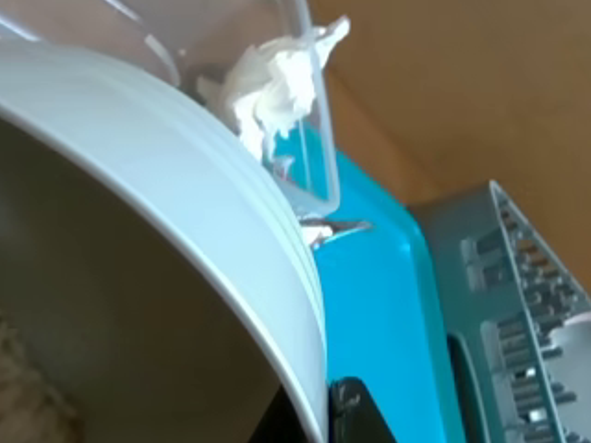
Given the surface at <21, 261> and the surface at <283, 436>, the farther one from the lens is the surface at <21, 261>.
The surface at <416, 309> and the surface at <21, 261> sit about 52.1 cm from each other.
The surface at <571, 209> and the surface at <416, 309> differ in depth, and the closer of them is the surface at <416, 309>.
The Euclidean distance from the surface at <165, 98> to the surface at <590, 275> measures 117.5 cm.
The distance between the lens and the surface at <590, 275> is 111.3 cm.
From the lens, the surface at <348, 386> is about 8.7 cm away.
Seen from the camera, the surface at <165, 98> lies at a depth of 9.8 cm.
